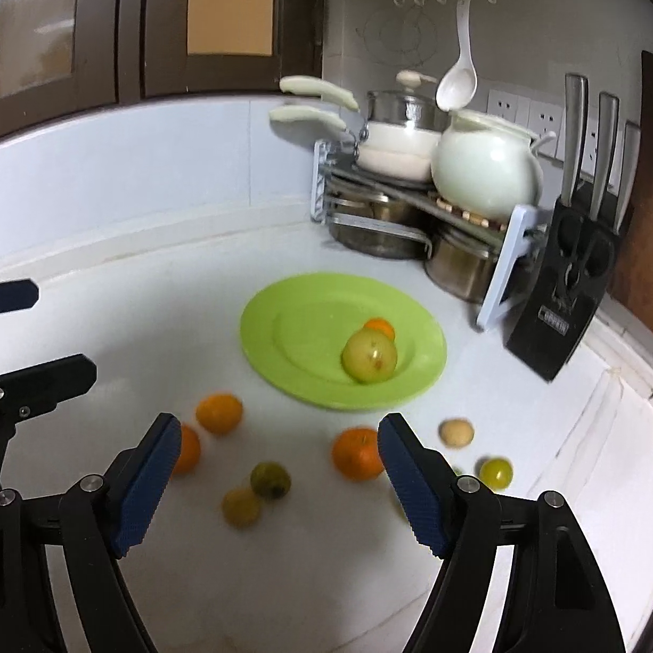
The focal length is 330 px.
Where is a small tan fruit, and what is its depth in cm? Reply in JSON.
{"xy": [456, 432], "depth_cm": 22.9}
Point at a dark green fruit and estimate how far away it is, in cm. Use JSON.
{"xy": [269, 480], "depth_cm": 20.0}
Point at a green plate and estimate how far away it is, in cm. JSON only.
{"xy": [296, 344], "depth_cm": 33.7}
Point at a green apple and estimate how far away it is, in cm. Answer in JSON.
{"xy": [370, 356], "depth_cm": 26.6}
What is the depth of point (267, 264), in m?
0.487
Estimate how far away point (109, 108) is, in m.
0.409
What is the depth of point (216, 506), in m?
0.204
